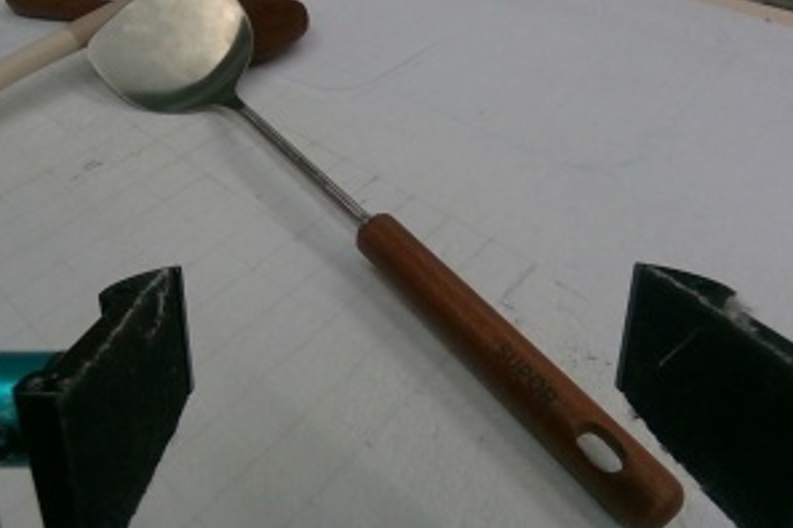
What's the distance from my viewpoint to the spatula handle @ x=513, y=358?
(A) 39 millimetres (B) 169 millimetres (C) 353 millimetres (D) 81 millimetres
B
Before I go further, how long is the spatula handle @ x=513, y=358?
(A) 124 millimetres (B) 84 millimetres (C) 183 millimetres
A
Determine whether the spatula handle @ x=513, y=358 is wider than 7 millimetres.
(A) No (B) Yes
B
